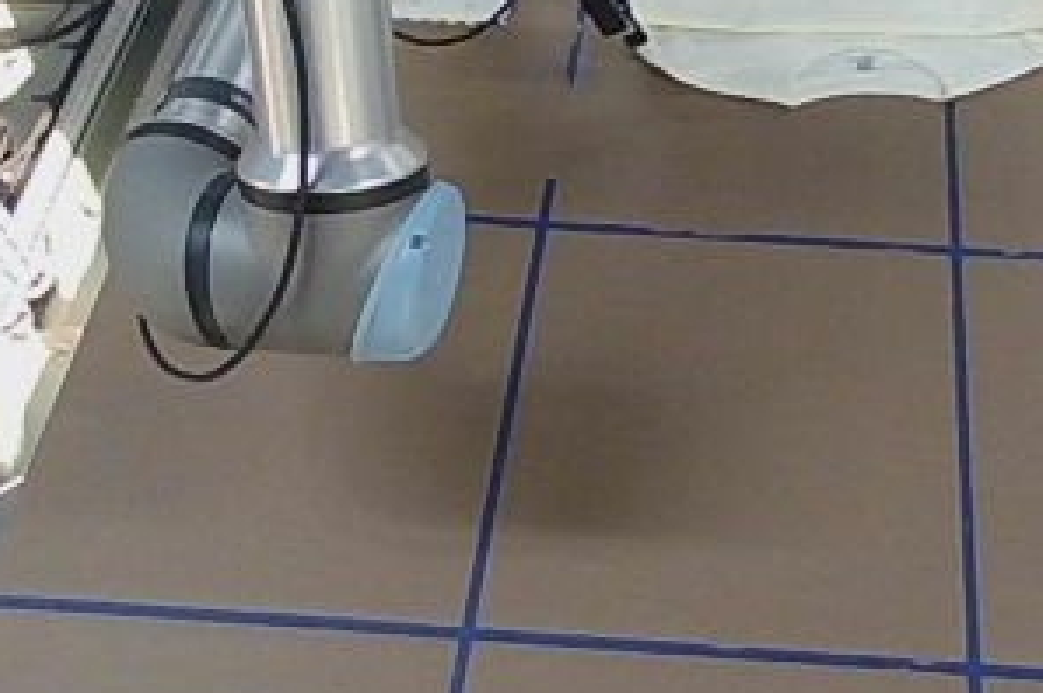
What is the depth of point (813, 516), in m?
1.081
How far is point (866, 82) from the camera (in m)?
1.353
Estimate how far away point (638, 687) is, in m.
0.997
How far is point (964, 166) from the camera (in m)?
1.297
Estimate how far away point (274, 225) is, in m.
0.774
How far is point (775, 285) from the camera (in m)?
1.214
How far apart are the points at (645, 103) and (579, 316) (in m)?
0.271
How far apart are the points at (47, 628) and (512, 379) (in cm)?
41.5
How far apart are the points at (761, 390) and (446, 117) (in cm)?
45.1
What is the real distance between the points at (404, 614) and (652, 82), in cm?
60.3
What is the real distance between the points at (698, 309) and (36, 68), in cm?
171.3
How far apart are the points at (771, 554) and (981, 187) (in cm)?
44.3
